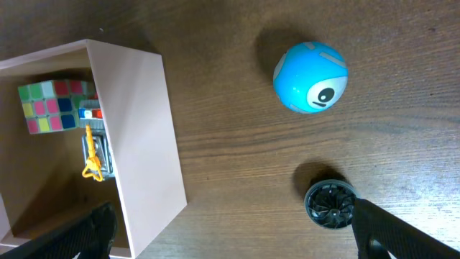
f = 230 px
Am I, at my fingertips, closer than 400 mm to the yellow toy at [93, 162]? yep
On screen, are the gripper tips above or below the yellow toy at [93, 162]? below
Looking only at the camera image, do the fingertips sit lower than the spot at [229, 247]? nope
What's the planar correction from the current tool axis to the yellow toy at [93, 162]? left 13.1 cm / down 5.3 cm
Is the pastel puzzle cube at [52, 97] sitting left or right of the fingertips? left
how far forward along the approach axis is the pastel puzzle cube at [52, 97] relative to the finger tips approximately 17.2 cm
